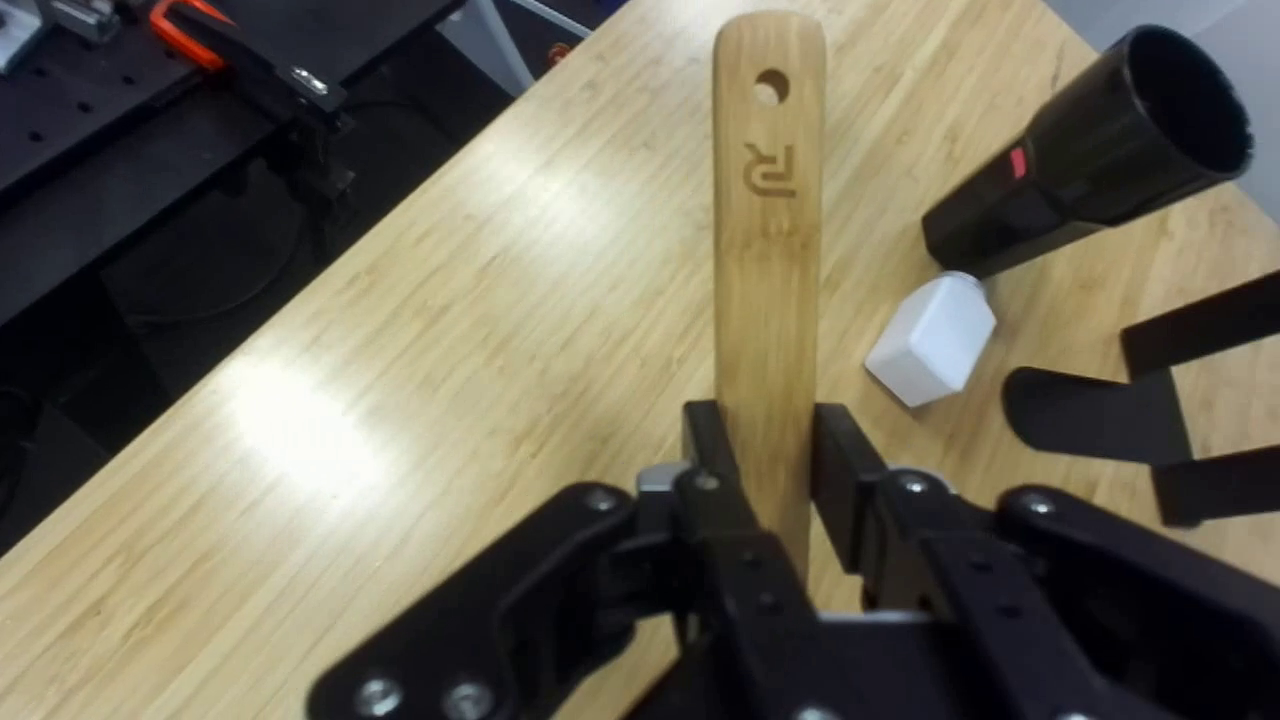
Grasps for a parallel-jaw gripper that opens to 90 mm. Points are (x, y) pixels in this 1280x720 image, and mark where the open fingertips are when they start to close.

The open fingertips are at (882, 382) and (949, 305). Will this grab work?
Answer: No

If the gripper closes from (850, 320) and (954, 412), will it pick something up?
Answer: Yes

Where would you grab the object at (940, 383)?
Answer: [[851, 299], [977, 388]]

